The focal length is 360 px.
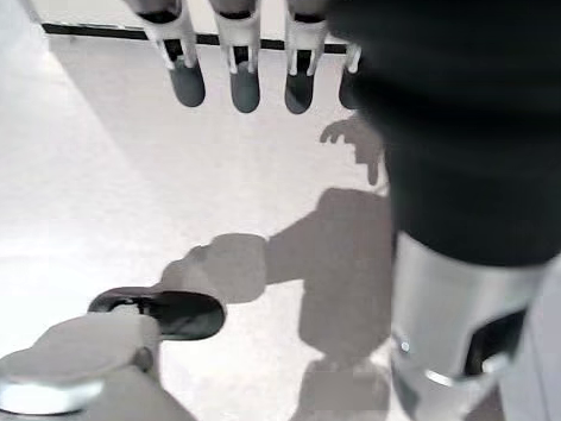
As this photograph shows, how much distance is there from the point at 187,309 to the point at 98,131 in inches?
12.36

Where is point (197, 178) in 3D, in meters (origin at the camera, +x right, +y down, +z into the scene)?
(-0.134, -0.050, 0.588)

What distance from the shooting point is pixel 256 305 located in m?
0.56

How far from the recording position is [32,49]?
0.58 meters

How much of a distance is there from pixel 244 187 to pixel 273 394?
32.6 centimetres

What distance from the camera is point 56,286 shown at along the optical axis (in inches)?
20.08

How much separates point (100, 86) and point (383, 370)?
64.2 centimetres

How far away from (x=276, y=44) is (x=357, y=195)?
0.31 m

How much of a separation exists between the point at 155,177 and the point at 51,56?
252mm

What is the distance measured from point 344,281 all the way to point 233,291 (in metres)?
0.18

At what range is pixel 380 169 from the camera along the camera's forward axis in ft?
2.16

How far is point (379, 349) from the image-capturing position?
1.903 feet

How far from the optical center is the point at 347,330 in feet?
1.90

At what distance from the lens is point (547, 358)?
41.5 centimetres

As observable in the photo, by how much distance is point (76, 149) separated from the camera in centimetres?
56.1

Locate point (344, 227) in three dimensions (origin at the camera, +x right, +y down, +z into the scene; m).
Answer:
(0.109, 0.030, 0.618)

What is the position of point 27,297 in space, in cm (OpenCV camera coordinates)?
(-35.5, 12.4, 50.0)

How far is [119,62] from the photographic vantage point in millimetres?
606
